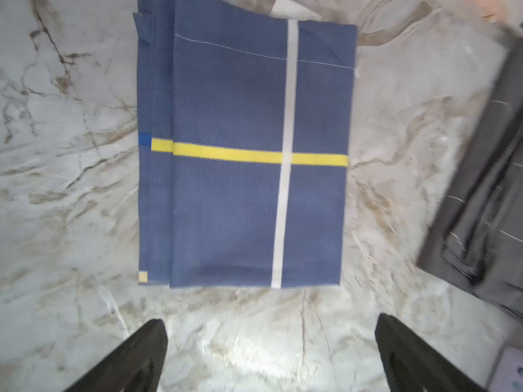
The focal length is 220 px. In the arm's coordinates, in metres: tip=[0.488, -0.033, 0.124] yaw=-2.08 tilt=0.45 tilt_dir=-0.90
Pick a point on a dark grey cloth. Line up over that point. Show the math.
Dark grey cloth: pixel (507, 244)
Going straight down, the gripper lands at: (252, 255)
Error right in the picture ≈ 0.264 m
Error up in the picture ≈ -0.003 m
Picture right, in the arm's axes = (cos(yaw), sin(yaw)) = (cos(-2.08), sin(-2.08)) = (-0.487, -0.873)
Picture up, in the arm's axes = (-sin(yaw), cos(yaw)) = (0.873, -0.487)
Move = error right × picture right + error up × picture up = 0.264 × (-0.487, -0.873) + (-0.003) × (0.873, -0.487) = (-0.131, -0.229) m
Target = tip + move = (0.488, -0.033) + (-0.131, -0.229) = (0.357, -0.262) m
Length of the move = √((-0.131)² + (-0.229)²) = 0.264 m
Already lined up (within 0.02 m)? 0.264 ≥ 0.02, so no
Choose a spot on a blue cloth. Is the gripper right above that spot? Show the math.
Blue cloth: pixel (210, 48)
Going straight down, the gripper lands at: (252, 255)
Error right in the picture ≈ -0.031 m
Error up in the picture ≈ 0.159 m
Picture right, in the arm's axes = (cos(yaw), sin(yaw)) = (cos(-2.08), sin(-2.08)) = (-0.487, -0.873)
Picture up, in the arm's axes = (-sin(yaw), cos(yaw)) = (0.873, -0.487)
Move = error right × picture right + error up × picture up = -0.031 × (-0.487, -0.873) + 0.159 × (0.873, -0.487) = (0.154, -0.050) m
Target = tip + move = (0.488, -0.033) + (0.154, -0.050) = (0.642, -0.083) m
Length of the move = √(0.154² + (-0.050)²) = 0.162 m
Lined up (within 0.02 m)? 0.162 ≥ 0.02, so no
